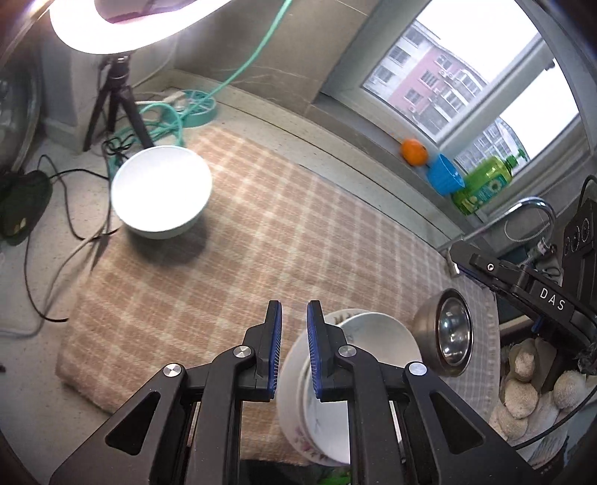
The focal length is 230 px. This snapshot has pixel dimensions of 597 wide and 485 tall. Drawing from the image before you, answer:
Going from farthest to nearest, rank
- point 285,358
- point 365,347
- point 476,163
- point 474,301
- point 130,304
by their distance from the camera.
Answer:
point 476,163 → point 474,301 → point 365,347 → point 285,358 → point 130,304

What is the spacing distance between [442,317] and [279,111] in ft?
1.649

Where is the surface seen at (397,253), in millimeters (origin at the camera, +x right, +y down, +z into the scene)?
(188, 10, 393)

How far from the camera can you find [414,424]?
0.044 m

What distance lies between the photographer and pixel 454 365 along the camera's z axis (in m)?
0.249

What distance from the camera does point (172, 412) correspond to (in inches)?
1.85

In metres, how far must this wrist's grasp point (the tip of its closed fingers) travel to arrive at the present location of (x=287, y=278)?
0.148

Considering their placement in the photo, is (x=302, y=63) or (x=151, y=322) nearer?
(x=151, y=322)

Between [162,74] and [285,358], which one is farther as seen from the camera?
[162,74]

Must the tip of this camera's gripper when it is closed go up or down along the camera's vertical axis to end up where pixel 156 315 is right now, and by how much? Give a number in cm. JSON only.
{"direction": "down", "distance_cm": 3.4}

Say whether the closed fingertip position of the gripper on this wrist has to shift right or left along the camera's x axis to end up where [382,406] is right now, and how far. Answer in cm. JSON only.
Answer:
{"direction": "right", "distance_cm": 2.5}

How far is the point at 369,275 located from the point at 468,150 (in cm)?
56.9

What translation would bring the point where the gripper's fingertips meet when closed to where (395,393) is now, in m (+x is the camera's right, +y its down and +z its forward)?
(0.034, 0.014, -0.070)

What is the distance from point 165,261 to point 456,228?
730 mm

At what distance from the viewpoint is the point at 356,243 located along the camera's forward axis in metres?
0.354

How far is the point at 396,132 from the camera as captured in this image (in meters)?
0.522

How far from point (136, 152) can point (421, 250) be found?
1.888ft

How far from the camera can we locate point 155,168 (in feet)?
0.656

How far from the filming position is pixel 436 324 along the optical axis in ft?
0.854

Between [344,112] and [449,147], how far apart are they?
32.9 centimetres

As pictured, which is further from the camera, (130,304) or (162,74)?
(162,74)

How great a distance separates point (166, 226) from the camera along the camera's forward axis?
18.6 cm

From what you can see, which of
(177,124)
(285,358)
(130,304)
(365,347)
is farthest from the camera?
(177,124)

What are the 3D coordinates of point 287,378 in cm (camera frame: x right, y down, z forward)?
(-0.7, 12.4, 19.5)

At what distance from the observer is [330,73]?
357 mm

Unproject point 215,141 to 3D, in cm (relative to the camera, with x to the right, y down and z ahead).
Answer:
(-12.8, -17.2, 32.9)

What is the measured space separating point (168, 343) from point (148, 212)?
129mm
